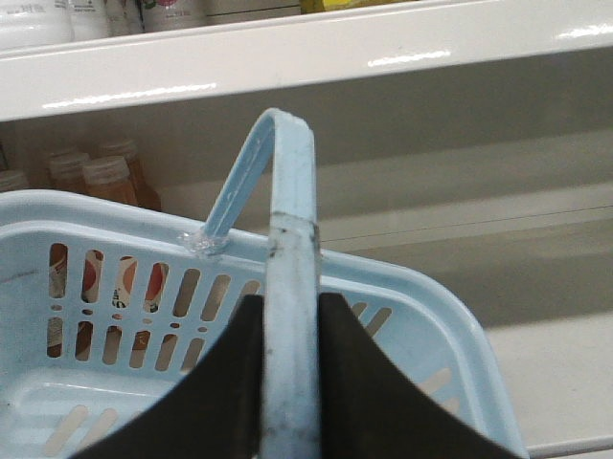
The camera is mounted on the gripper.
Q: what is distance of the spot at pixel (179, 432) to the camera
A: Its depth is about 0.063 metres.
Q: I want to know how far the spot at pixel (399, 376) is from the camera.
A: 0.084 metres, roughly.
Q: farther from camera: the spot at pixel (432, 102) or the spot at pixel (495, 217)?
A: It's the spot at pixel (495, 217).
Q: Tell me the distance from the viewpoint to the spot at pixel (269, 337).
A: Depth: 0.094 metres.
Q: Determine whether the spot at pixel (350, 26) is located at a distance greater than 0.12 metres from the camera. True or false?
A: true
